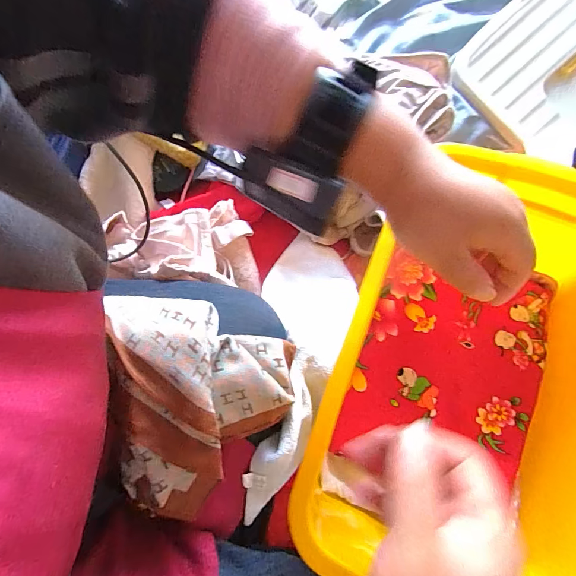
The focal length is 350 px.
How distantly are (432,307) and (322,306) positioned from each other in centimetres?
14.8

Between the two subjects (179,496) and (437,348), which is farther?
(437,348)

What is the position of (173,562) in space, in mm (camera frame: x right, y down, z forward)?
(-107, 255, 323)

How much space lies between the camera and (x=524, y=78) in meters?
0.565

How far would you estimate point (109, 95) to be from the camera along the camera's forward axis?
0.643 ft

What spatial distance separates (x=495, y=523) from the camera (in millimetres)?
150

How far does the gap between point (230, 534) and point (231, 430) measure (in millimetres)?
120

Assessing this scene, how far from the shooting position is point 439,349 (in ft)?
1.323

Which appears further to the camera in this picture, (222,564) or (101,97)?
(222,564)

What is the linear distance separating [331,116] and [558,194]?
0.872ft

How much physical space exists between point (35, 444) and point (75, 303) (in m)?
0.077

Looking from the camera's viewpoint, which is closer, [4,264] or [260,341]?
[4,264]

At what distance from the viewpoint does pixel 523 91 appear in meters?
0.566

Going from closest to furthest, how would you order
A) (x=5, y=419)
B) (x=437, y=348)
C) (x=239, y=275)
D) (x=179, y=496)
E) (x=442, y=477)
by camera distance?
(x=5, y=419), (x=442, y=477), (x=179, y=496), (x=437, y=348), (x=239, y=275)

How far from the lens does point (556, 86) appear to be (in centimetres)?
56.2

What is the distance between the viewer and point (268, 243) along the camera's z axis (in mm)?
530

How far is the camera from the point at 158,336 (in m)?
0.317

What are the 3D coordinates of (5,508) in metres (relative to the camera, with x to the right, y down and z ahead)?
(-0.097, 0.075, 0.119)

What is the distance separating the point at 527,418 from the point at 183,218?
47.8 cm

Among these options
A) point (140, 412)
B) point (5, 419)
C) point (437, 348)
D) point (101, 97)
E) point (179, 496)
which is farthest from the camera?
point (437, 348)

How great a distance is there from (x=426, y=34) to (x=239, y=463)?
0.732 m

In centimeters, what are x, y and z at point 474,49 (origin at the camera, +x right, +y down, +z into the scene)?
(31.2, -39.9, 58.1)

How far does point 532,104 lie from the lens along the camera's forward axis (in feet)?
1.847
